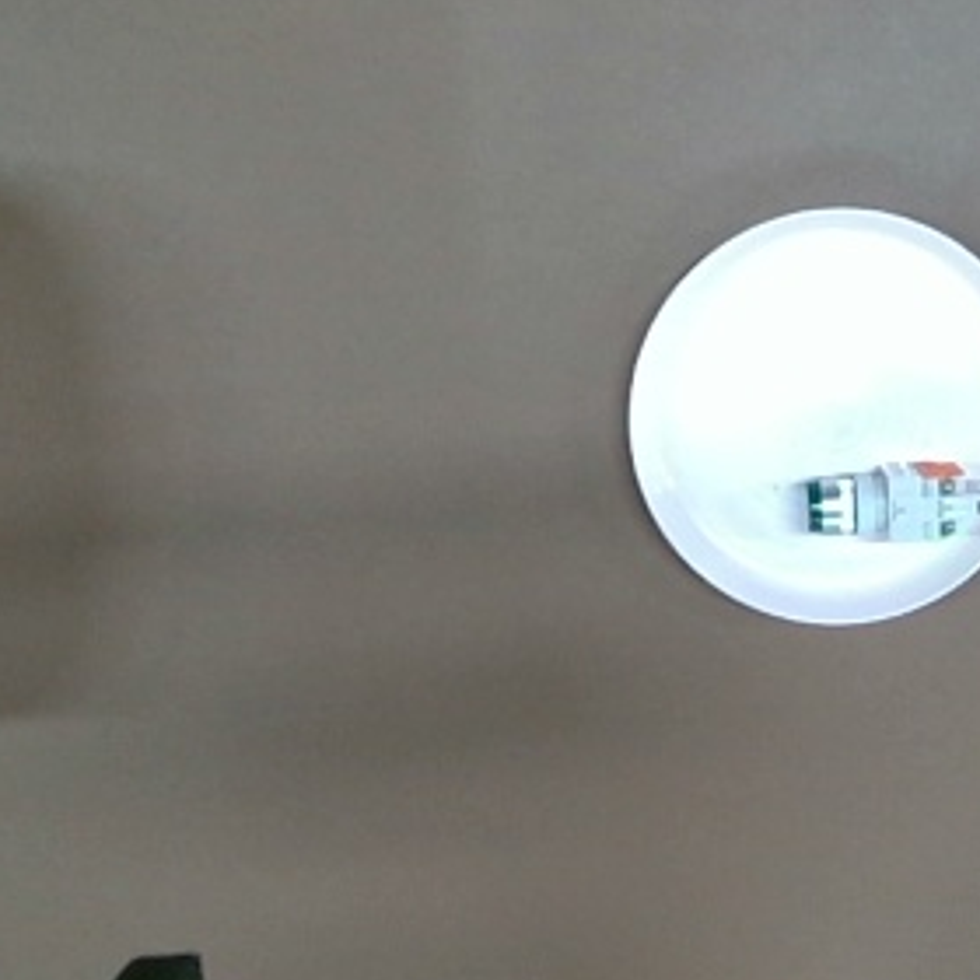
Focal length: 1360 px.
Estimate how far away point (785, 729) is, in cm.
63.9
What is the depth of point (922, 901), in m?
0.651
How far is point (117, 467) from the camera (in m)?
0.622
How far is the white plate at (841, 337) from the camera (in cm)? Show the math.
True span: about 18.4 cm
Edge pixels: (840, 211), (840, 624)
Apparent span = 624 - 211 = 413 px
Distance from the camera = focal length * true span / apparent span = 1360 * 18.4 / 413 = 60.6 cm
